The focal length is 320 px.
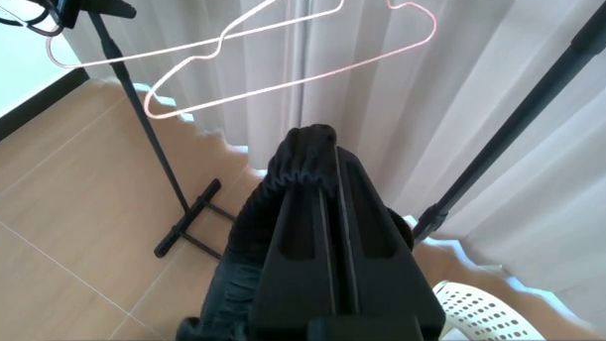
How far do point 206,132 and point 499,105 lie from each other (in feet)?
4.230

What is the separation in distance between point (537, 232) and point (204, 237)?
119.8 centimetres

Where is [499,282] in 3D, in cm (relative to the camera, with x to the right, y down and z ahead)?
(81.1, 46.1, 132.3)

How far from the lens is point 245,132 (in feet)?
4.780

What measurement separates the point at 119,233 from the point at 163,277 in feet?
0.919

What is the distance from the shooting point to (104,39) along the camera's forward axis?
2.199ft

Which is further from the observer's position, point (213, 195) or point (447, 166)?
point (213, 195)

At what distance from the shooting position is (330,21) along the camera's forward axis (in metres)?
0.809

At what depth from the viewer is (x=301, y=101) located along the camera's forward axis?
1.041 metres

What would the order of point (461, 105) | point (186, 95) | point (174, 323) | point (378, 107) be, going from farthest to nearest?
point (186, 95) > point (174, 323) > point (378, 107) > point (461, 105)

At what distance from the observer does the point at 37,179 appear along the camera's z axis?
1435 mm

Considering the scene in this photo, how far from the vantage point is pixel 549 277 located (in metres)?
1.187

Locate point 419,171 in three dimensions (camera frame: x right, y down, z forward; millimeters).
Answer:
(384, 5, 1068)

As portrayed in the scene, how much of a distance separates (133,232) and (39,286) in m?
0.363

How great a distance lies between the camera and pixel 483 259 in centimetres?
126.7

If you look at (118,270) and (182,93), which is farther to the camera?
(182,93)

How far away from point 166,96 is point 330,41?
1.107 metres

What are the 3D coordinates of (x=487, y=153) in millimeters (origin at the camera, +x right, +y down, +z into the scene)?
(217, -21, 379)

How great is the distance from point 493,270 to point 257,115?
116.1 cm

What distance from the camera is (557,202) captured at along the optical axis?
88.7 centimetres

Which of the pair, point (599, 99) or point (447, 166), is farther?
point (447, 166)

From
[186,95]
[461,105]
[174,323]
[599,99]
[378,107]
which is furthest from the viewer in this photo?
[186,95]

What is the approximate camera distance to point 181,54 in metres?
1.264
